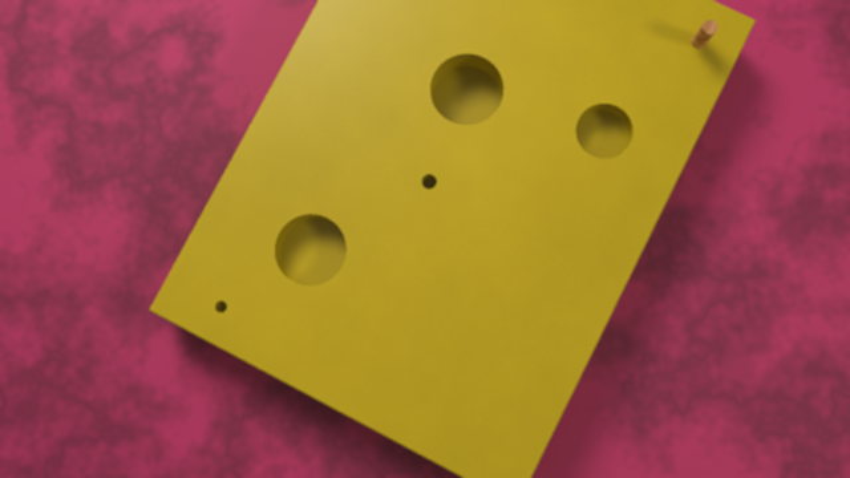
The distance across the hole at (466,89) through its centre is 2.7 centimetres.
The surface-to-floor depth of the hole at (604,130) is 0.9 centimetres.
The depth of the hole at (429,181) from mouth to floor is 0.7 centimetres.
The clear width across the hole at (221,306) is 0.4 centimetres.
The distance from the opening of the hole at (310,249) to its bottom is 1.0 centimetres.
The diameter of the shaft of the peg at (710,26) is 0.5 centimetres.
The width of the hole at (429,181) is 0.5 centimetres.
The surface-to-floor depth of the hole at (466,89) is 1.5 centimetres.
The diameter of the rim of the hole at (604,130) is 2.0 centimetres.
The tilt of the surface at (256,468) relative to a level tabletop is 0 deg.
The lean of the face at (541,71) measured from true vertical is 90 deg.
